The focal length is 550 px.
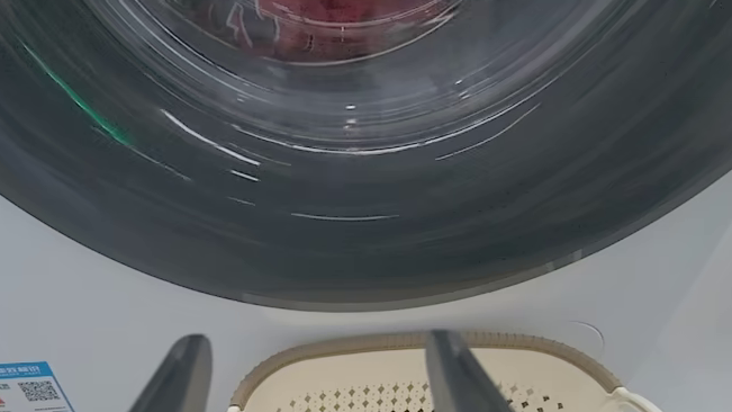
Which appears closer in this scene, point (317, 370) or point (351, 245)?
point (351, 245)

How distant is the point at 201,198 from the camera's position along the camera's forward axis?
27.6 cm

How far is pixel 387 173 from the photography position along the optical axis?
0.972ft

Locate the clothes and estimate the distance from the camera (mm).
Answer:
(322, 15), 335 mm

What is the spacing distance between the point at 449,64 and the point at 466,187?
0.068 m

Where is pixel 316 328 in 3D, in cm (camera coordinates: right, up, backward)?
(-3.5, -8.8, -38.5)

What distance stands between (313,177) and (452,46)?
10.9cm

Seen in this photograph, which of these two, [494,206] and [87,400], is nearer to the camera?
[494,206]

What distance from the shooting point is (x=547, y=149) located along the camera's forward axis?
29.8cm

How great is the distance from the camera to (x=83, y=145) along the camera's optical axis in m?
0.250

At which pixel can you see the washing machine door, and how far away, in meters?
[310,250], 0.301 meters

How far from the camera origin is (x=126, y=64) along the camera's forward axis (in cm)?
26.7

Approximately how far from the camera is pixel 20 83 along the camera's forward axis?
0.233m

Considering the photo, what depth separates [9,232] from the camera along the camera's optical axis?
0.295 metres

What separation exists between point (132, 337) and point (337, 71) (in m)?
0.224

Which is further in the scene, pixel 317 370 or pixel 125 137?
pixel 317 370

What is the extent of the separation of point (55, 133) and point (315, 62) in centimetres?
15.8

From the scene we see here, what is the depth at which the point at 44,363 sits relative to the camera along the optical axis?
36.0 cm

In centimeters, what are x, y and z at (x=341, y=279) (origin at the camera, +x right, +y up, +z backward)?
(-1.5, -4.3, -31.5)
